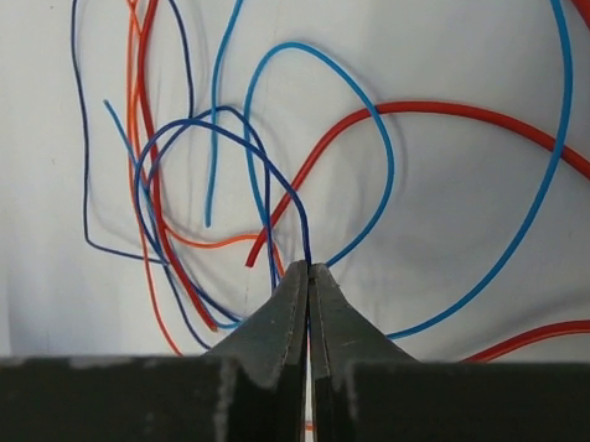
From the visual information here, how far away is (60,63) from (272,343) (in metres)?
0.252

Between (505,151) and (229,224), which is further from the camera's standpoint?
(229,224)

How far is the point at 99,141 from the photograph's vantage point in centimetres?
26.1

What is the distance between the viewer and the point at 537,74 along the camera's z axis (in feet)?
0.390

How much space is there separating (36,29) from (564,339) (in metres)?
0.308

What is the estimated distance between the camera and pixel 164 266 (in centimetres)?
24.0

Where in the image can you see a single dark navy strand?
(305, 228)

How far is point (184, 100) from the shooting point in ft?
0.687

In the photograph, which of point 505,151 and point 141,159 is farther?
point 141,159

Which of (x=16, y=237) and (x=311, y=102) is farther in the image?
(x=16, y=237)

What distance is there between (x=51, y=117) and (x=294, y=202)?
0.638 ft

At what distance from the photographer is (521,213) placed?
12.8 cm

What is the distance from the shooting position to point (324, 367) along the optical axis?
73mm

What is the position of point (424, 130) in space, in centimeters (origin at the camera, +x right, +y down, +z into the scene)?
(3.8, -2.7, 14.1)

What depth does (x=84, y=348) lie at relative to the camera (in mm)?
322

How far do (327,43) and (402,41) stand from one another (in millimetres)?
27

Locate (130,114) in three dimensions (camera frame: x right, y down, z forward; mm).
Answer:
(-79, -51, 235)

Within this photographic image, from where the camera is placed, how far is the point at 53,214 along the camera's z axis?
0.314 m
